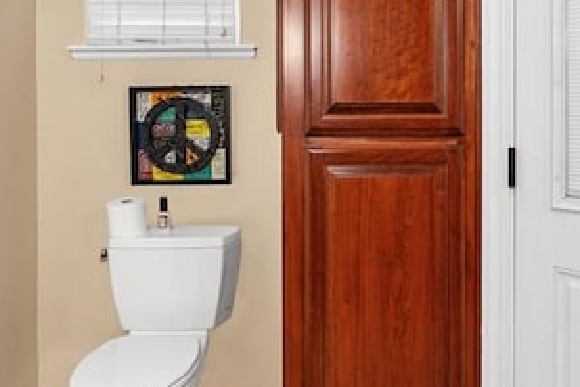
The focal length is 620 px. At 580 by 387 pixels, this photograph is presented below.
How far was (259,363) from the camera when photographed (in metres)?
2.54

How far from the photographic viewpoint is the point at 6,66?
7.40 feet

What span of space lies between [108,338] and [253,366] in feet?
1.89

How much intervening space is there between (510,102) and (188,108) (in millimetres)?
1287

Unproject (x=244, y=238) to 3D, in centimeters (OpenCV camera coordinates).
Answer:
(-17, 16, 247)

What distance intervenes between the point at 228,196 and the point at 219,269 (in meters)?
0.34

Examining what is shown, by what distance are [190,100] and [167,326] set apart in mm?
821

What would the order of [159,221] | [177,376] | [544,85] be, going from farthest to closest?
1. [159,221]
2. [177,376]
3. [544,85]

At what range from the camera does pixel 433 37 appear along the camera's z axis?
157cm

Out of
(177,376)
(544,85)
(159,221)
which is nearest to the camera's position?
(544,85)

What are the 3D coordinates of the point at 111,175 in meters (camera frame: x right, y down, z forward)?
(-0.68, -0.08, 2.49)

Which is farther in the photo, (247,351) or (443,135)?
(247,351)

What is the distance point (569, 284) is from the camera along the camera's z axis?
1510mm

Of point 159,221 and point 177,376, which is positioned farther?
point 159,221

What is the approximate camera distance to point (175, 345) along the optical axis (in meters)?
2.10

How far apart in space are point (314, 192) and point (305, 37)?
410mm

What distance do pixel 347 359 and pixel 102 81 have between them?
144 centimetres

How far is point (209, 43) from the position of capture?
2343 mm

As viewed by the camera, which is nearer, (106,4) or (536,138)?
(536,138)

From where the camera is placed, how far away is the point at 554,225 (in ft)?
4.97

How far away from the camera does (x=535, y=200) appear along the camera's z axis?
154cm

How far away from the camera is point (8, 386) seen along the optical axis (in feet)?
7.92

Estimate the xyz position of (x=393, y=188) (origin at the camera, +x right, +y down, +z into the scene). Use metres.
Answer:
(0.27, -0.02, 1.63)
